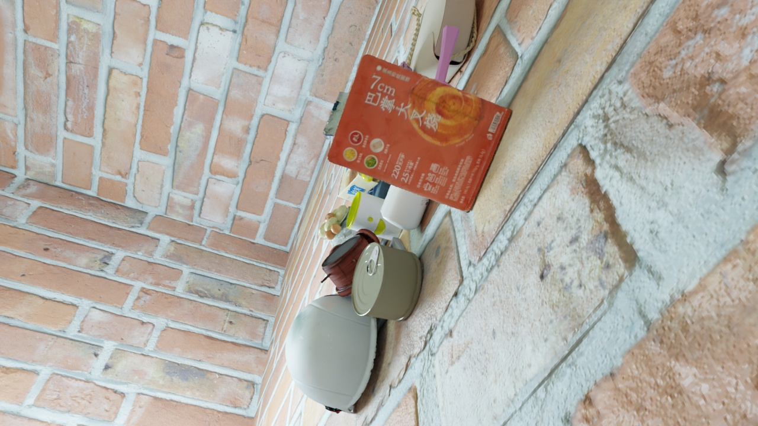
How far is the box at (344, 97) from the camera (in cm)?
105.4
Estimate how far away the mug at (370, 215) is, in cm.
115.1
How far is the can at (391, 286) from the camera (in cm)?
94.3
